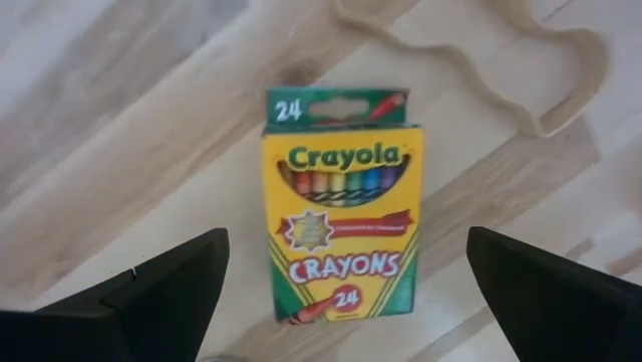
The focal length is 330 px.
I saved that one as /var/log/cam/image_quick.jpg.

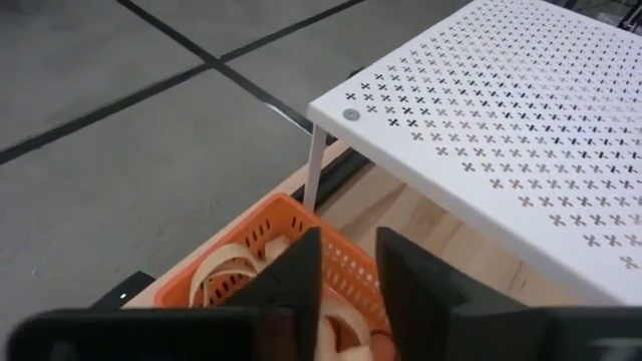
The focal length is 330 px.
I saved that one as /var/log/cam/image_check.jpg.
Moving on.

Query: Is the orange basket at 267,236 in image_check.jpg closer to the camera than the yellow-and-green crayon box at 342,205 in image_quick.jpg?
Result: No
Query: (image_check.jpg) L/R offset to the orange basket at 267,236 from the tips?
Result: Left: 5.4 centimeters
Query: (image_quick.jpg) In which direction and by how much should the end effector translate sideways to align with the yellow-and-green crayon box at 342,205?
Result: Left: 0.2 centimeters
